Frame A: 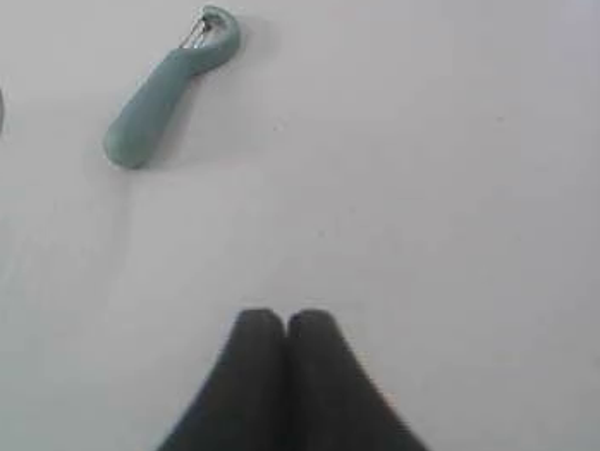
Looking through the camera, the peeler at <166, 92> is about 458 mm away.
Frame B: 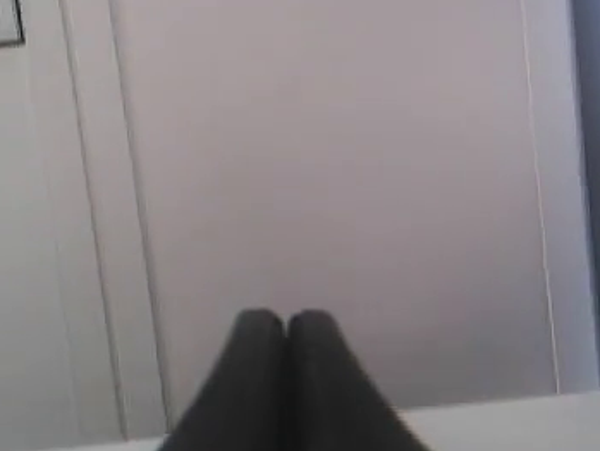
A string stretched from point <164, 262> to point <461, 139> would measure 390 mm.
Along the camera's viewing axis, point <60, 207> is 1029 mm out.
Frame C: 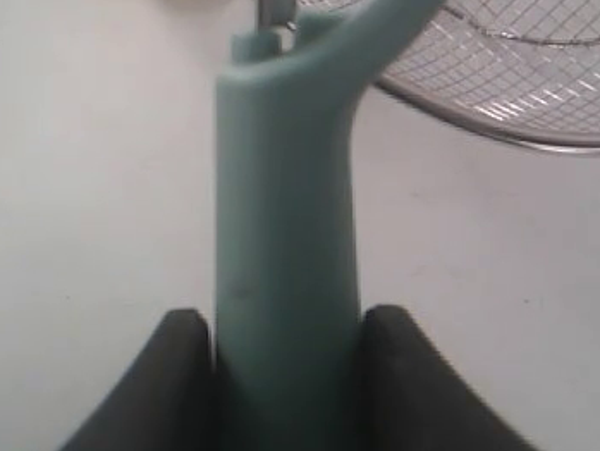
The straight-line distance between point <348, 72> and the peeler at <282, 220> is 20 mm.
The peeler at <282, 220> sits 102 mm from the camera.
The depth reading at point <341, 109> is 104 mm.
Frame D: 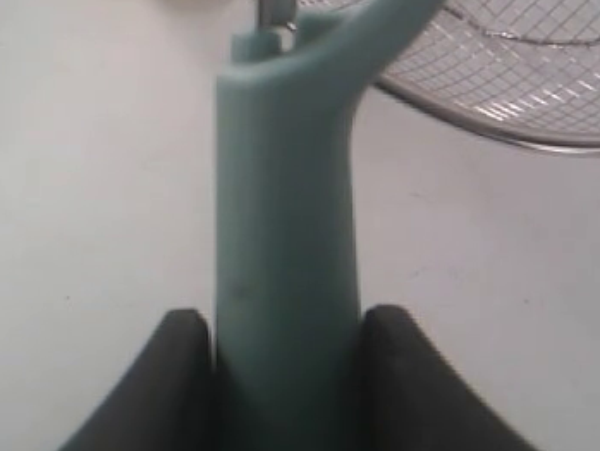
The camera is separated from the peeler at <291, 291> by 102 mm.
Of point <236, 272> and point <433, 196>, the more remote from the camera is point <433, 196>.
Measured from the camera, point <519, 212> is 320 mm away.
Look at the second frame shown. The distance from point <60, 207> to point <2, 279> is 119 mm.
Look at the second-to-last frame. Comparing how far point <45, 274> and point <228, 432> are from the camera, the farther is point <45, 274>.
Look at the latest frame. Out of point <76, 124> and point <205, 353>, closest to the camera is point <205, 353>.
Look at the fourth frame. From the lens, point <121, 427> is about 88 mm away.
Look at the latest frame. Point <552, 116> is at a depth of 286 mm.
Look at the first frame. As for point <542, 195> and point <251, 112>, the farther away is point <251, 112>.
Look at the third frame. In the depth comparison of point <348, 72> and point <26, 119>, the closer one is point <348, 72>.
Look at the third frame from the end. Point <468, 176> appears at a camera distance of 1028 mm.
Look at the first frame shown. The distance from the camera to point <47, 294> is 368 mm.
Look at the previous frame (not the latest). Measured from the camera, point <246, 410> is 103 mm away.
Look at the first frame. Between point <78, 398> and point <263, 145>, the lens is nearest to point <78, 398>.
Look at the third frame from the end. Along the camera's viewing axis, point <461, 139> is 1017 mm out.
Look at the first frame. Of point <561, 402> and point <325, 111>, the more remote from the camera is point <325, 111>.
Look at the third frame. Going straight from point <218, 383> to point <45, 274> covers 277 mm.
